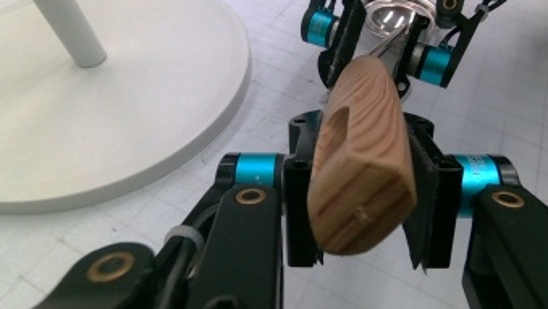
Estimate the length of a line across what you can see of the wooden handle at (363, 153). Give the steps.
Actual size ≈ 1.9 cm
Edge pixels: (314, 161), (408, 147)
Size in pixels = √((408 − 314)² + (161 − 147)²) = 95 px
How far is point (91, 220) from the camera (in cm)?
17.7
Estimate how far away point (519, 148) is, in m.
0.221
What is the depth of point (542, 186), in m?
0.204
